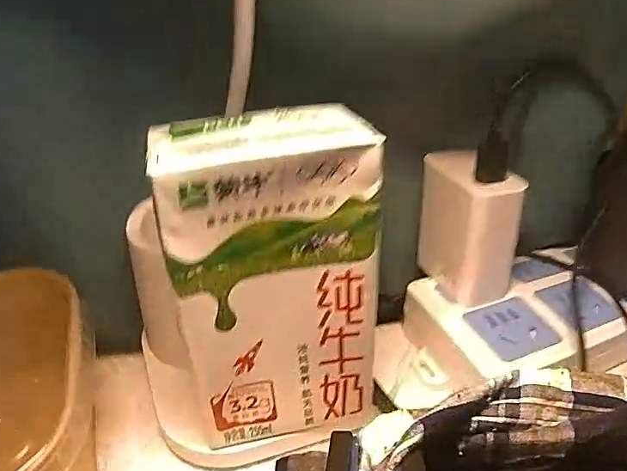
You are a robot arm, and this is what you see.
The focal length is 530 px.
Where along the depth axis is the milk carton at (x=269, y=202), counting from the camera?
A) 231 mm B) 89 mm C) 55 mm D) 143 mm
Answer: D)
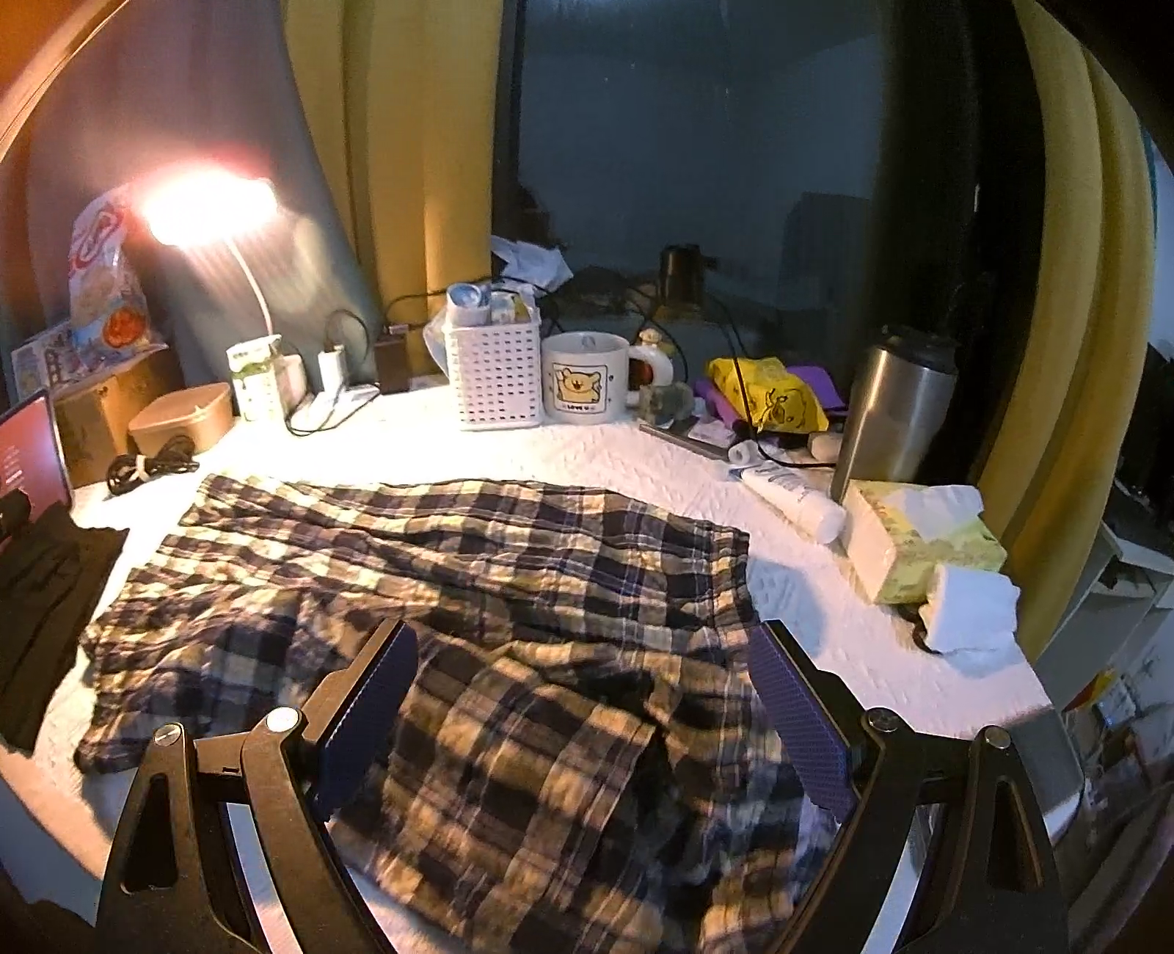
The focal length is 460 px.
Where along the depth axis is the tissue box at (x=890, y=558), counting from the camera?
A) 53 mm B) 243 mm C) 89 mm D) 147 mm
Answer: B)
